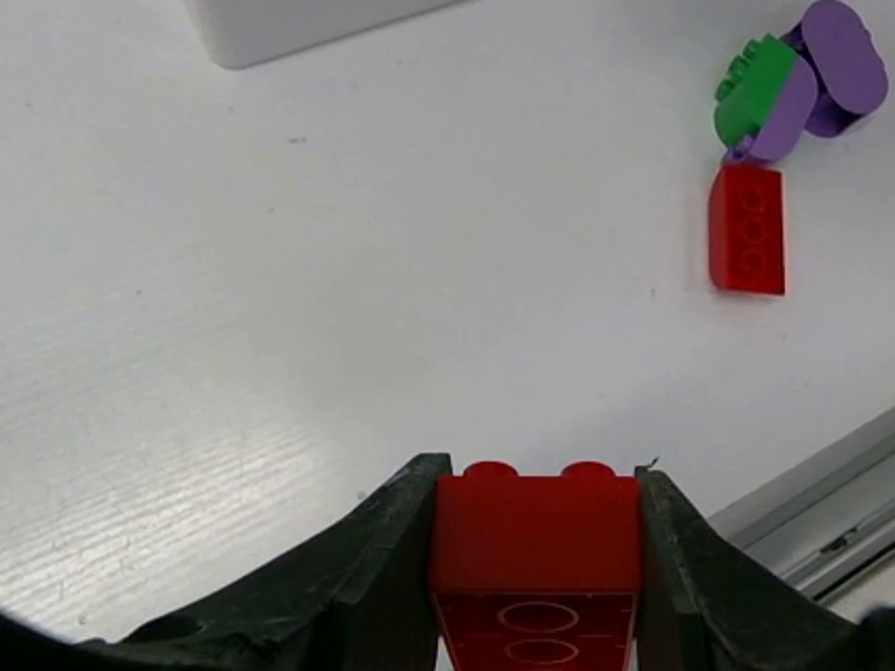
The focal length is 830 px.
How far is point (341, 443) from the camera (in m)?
0.356
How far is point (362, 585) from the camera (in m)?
0.088
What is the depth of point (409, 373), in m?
0.368
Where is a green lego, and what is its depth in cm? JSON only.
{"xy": [758, 73], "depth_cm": 40.5}
